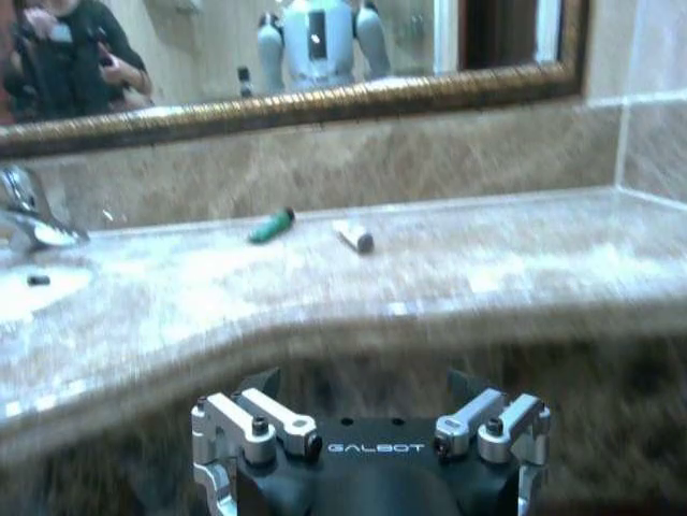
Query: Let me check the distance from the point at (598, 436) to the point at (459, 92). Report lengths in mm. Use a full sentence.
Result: The point at (598, 436) and the point at (459, 92) sit about 463 millimeters from each other.
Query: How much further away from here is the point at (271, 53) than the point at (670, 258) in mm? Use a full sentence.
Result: Along the optical axis, the point at (271, 53) is offset behind the point at (670, 258) by 1033 millimeters.
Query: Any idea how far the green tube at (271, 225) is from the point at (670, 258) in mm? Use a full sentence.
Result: The green tube at (271, 225) and the point at (670, 258) are 527 millimeters apart.
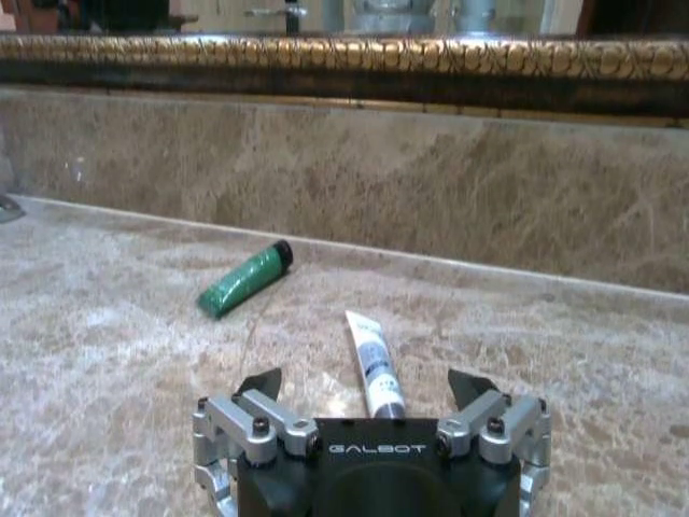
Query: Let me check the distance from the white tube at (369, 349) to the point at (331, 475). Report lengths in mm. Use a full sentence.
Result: The white tube at (369, 349) and the point at (331, 475) sit about 143 millimeters from each other.
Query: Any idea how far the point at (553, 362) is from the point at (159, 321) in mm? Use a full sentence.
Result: The point at (553, 362) and the point at (159, 321) are 333 millimeters apart.
